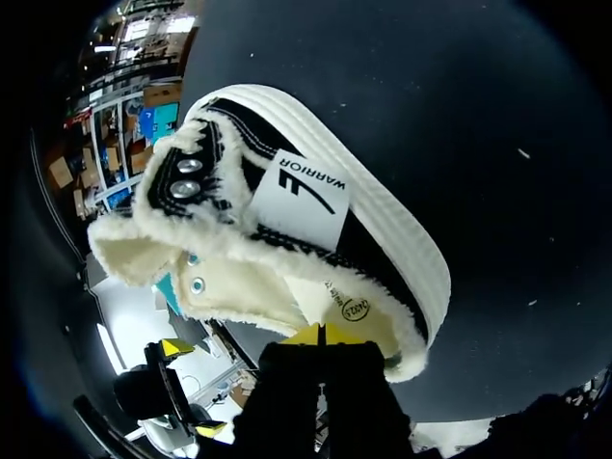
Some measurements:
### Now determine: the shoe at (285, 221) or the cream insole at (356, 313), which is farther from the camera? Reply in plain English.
Looking at the shoe at (285, 221) and the cream insole at (356, 313), the one further back is the cream insole.

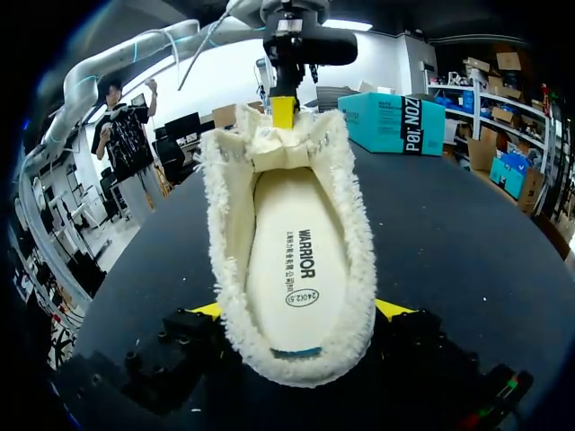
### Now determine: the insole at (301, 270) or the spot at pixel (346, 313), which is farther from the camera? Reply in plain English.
Looking at the insole at (301, 270) and the spot at pixel (346, 313), the one further back is the insole at (301, 270).

